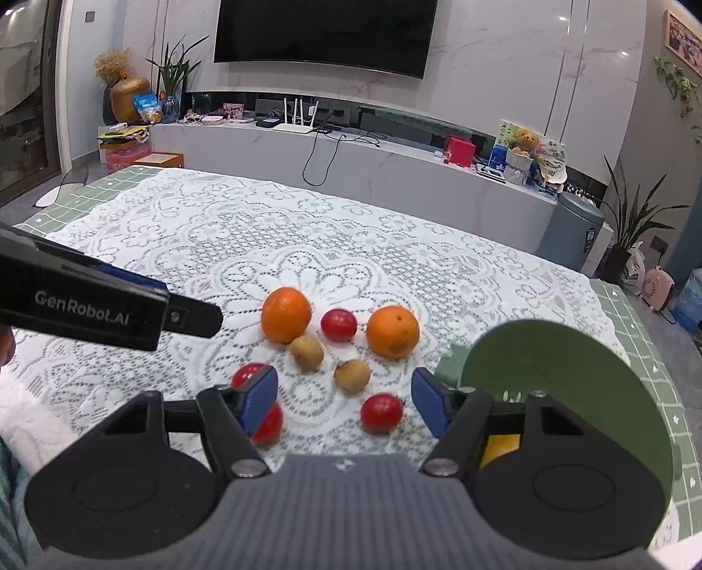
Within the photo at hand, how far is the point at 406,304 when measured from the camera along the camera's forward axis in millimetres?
358

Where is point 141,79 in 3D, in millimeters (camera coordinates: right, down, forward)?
(-1414, -1495, 1566)

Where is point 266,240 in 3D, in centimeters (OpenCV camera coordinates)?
(-10.6, -7.3, 42.6)

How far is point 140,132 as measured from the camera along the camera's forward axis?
1.599 meters

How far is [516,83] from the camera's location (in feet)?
4.146

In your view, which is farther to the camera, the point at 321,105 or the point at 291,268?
the point at 321,105

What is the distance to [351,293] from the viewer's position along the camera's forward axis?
1.181 ft

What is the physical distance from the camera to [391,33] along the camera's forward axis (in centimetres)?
122.4

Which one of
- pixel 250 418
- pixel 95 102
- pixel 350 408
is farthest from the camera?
pixel 95 102

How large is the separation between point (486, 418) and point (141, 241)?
45.5 cm

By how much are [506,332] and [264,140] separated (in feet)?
5.461

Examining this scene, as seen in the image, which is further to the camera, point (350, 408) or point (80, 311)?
point (350, 408)

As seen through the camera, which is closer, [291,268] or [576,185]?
[291,268]

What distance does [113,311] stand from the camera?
8.5cm

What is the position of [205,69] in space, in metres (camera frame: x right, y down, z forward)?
(-0.905, -1.454, 1.597)

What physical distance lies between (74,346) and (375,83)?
1.758 metres

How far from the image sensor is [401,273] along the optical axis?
407mm

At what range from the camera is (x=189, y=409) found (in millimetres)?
85

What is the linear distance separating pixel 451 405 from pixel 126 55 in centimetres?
287.2

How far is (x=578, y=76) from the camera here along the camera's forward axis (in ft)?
3.640

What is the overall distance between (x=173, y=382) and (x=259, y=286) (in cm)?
14.6

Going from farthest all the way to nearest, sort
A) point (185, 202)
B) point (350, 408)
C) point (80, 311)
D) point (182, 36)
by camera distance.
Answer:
point (182, 36) > point (185, 202) > point (350, 408) > point (80, 311)

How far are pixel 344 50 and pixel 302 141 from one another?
1.793 feet
